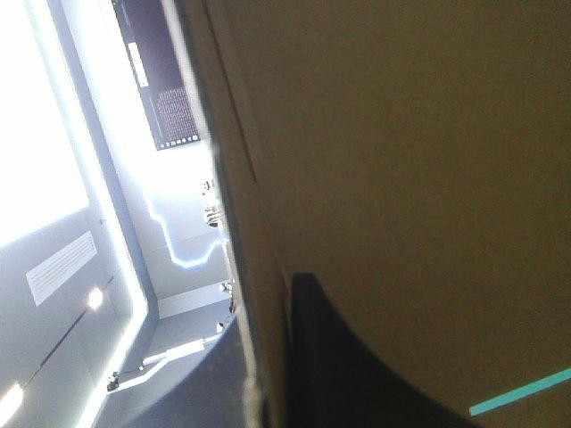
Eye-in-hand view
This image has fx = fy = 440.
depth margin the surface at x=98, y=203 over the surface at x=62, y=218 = 0.4 meters
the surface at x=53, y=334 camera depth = 2.6 meters
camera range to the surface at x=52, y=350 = 2.5 meters
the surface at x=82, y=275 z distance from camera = 3.0 meters
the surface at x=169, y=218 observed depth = 3.6 meters
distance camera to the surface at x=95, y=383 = 2.9 meters
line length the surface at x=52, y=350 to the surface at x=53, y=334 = 0.1 meters
